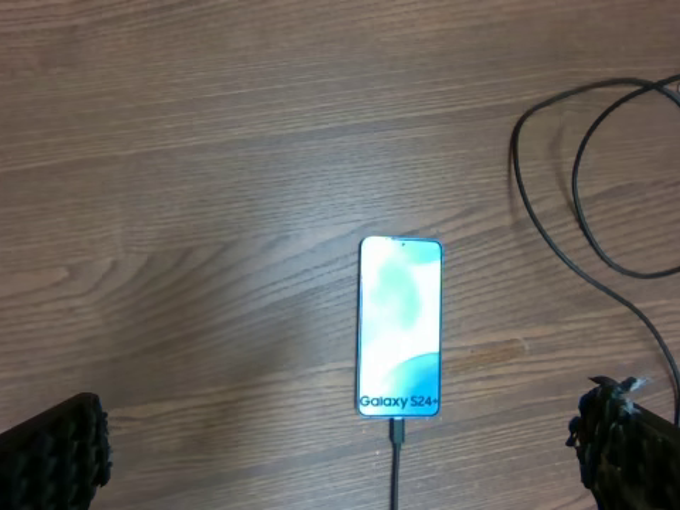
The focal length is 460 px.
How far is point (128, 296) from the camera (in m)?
0.389
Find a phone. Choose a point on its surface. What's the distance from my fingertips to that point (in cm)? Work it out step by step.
Where the fingertips would meet: pixel (325, 418), depth ≈ 9.5 cm
Phone: pixel (400, 335), depth ≈ 41.1 cm
Ahead = object depth − fingertip depth = 41.1 − 9.5 = 31.6 cm
Right of the fingertips ≈ 6.4 cm
Down from the fingertips ≈ 3.7 cm
Distance = √(ahead² + right² + down²) = √(31.6² + 6.4² + 3.7²) = 32.5 cm
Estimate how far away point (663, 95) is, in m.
0.478
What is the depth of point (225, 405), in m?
0.393
